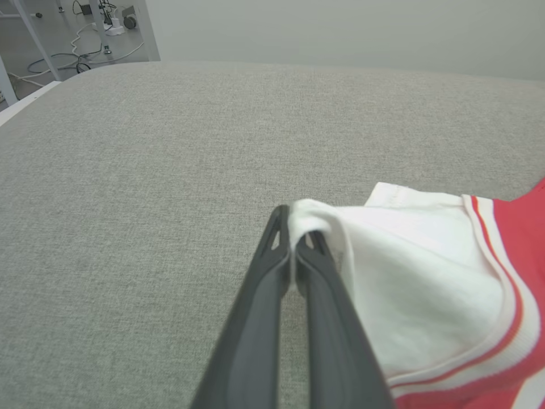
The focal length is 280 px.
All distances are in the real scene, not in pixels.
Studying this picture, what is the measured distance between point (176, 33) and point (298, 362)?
684 millimetres

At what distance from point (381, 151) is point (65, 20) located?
7.988ft

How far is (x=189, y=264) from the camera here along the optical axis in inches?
6.85

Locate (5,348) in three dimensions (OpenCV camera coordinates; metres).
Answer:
(-0.145, 0.078, 0.147)

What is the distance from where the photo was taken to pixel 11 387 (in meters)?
0.137

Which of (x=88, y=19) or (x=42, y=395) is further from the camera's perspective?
(x=88, y=19)

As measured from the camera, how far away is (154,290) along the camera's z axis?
16.5 cm

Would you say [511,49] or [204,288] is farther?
[511,49]

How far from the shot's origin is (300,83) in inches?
12.90

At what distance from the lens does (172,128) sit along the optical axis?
0.865 ft

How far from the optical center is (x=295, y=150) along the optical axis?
0.238m

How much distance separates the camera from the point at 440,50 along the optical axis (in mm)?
550

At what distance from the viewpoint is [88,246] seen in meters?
0.183

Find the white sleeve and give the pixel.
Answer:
(417, 272)

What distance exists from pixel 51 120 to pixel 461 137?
419 mm

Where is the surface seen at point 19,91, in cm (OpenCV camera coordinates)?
(-102.5, -45.8, 108.3)

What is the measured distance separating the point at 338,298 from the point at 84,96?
38.1 centimetres
